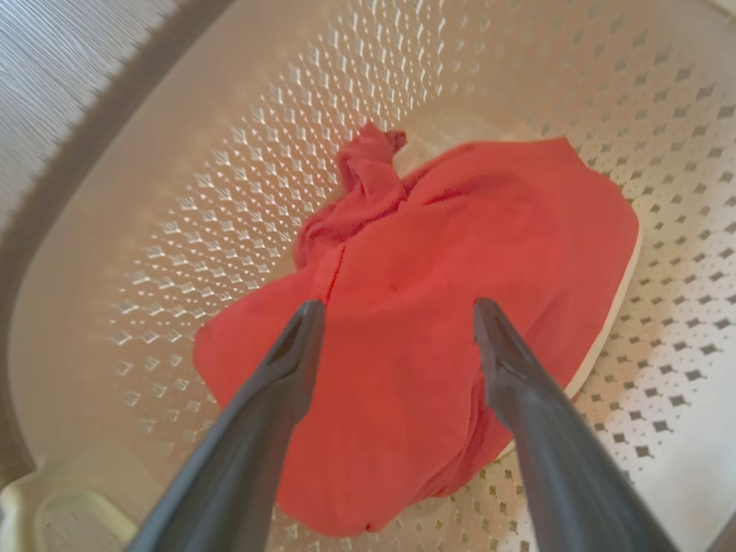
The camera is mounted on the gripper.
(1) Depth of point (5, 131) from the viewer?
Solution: 0.313 metres
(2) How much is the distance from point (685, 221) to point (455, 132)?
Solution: 0.136 metres
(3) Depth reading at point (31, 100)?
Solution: 0.309 metres
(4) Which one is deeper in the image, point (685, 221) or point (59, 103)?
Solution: Point (59, 103)
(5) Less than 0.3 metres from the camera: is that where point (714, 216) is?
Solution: Yes
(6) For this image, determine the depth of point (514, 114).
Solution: 0.200 metres
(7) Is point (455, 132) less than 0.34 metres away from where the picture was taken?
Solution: Yes
